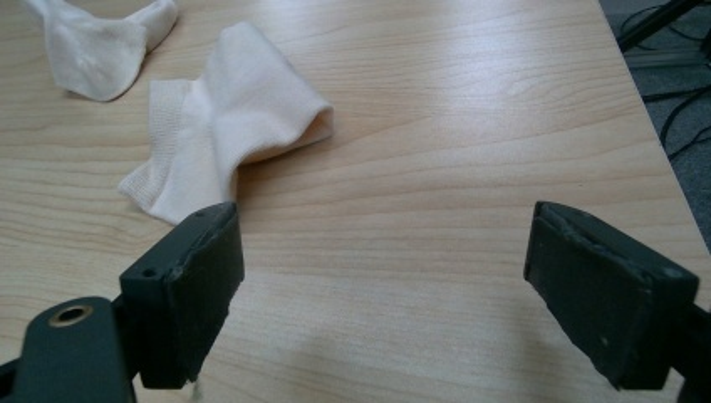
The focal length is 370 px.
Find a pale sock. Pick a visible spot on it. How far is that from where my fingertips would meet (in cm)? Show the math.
Where the fingertips would meet: pixel (383, 222), depth: about 11.2 cm
Pale sock: pixel (230, 118), depth: about 16.5 cm
Forward = object depth - fingertip depth = 16.5 - 11.2 = 5.3 cm
Right of the fingertips: about -6.5 cm
Down from the fingertips: about -4.4 cm
Distance = sqrt(forward^2 + right^2 + down^2) = sqrt(5.3^2 + (-6.5)^2 + (-4.4)^2) = 9.5 cm
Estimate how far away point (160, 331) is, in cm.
6.4
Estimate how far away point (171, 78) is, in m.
0.245
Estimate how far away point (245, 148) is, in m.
0.150
